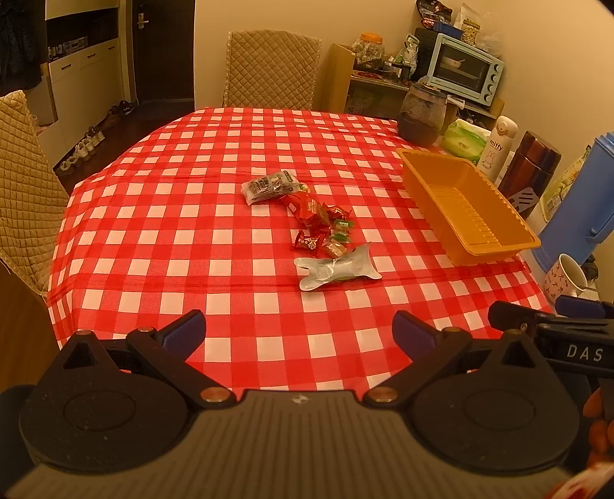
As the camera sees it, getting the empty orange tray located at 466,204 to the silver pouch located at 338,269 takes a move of 313 mm to the left, 115 mm down and 193 mm back.
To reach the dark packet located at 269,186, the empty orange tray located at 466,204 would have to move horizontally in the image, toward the left.
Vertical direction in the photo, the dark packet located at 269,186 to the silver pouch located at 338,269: down.
